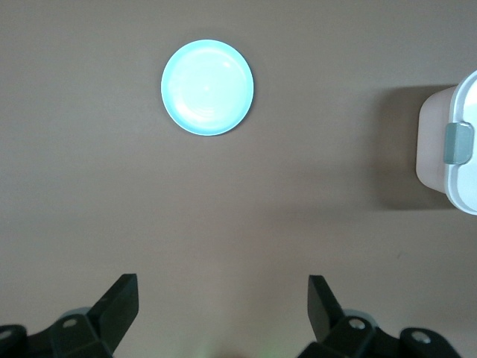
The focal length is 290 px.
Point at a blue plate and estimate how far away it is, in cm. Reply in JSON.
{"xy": [207, 80], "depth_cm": 58.5}
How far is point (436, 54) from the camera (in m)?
0.570
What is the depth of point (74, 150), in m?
0.619
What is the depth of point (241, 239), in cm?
64.1
